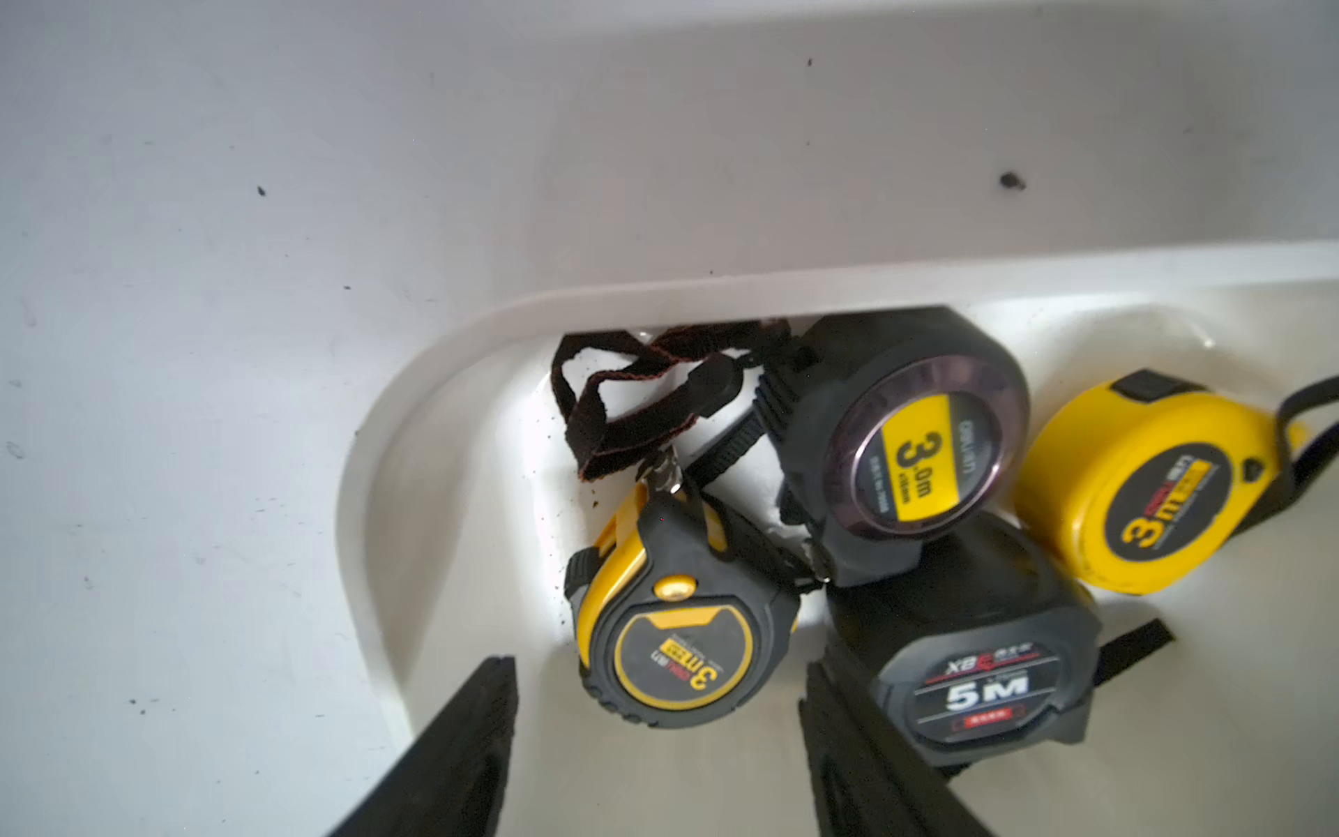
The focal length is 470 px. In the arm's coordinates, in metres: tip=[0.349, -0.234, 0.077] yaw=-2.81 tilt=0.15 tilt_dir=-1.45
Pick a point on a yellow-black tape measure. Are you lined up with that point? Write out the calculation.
Yellow-black tape measure: pixel (1160, 466)
Where the gripper would land: (659, 585)
Offset right in the image ≈ 0.128 m
Offset up in the image ≈ 0.027 m
Image right, in the arm's axes = (cos(yaw), sin(yaw)) = (cos(-2.81), sin(-2.81)) = (-0.946, -0.326)
Image up, in the arm's axes = (-sin(yaw), cos(yaw)) = (0.326, -0.946)
Move = offset right × image right + offset up × image up = 0.128 × (-0.946, -0.326) + 0.027 × (0.326, -0.946) = (-0.112, -0.067) m
New position = tip + move = (0.349, -0.234) + (-0.112, -0.067) = (0.237, -0.301) m
Distance to move = √((-0.112)² + (-0.067)²) = 0.131 m
Lined up (within 0.02 m)? 0.131 ≥ 0.02, so no
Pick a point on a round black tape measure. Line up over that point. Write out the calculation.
Round black tape measure: pixel (895, 396)
Where the gripper would land: (659, 585)
Offset right in the image ≈ 0.050 m
Offset up in the image ≈ 0.048 m
Image right, in the arm's axes = (cos(yaw), sin(yaw)) = (cos(-2.81), sin(-2.81)) = (-0.946, -0.326)
Image up, in the arm's axes = (-sin(yaw), cos(yaw)) = (0.326, -0.946)
Move = offset right × image right + offset up × image up = 0.050 × (-0.946, -0.326) + 0.048 × (0.326, -0.946) = (-0.032, -0.062) m
New position = tip + move = (0.349, -0.234) + (-0.032, -0.062) = (0.317, -0.296) m
Distance to move = √((-0.032)² + (-0.062)²) = 0.070 m
Lined up to begin with (within 0.02 m)? 0.070 ≥ 0.02, so no
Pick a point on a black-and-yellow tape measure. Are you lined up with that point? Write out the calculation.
Black-and-yellow tape measure: pixel (681, 591)
Where the gripper would land: (659, 585)
Offset right in the image ≈ 0.006 m
Offset up in the image ≈ -0.002 m
Image right, in the arm's axes = (cos(yaw), sin(yaw)) = (cos(-2.81), sin(-2.81)) = (-0.946, -0.326)
Image up, in the arm's axes = (-sin(yaw), cos(yaw)) = (0.326, -0.946)
Move = offset right × image right + offset up × image up = 0.006 × (-0.946, -0.326) + (-0.002) × (0.326, -0.946) = (-0.006, 0.000) m
New position = tip + move = (0.349, -0.234) + (-0.006, 0.000) = (0.343, -0.234) m
Distance to move = √((-0.006)² + 0.000²) = 0.006 m
Lined up (within 0.02 m)? 0.006 < 0.02, so yes
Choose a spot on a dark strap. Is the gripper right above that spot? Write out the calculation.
Dark strap: pixel (611, 446)
Where the gripper would land: (659, 585)
Offset right in the image ≈ -0.012 m
Offset up in the image ≈ 0.032 m
Image right, in the arm's axes = (cos(yaw), sin(yaw)) = (cos(-2.81), sin(-2.81)) = (-0.946, -0.326)
Image up, in the arm's axes = (-sin(yaw), cos(yaw)) = (0.326, -0.946)
Move = offset right × image right + offset up × image up = -0.012 × (-0.946, -0.326) + 0.032 × (0.326, -0.946) = (0.022, -0.026) m
New position = tip + move = (0.349, -0.234) + (0.022, -0.026) = (0.371, -0.260) m
Distance to move = √(0.022² + (-0.026)²) = 0.034 m
Lined up (within 0.02 m)? 0.034 ≥ 0.02, so no
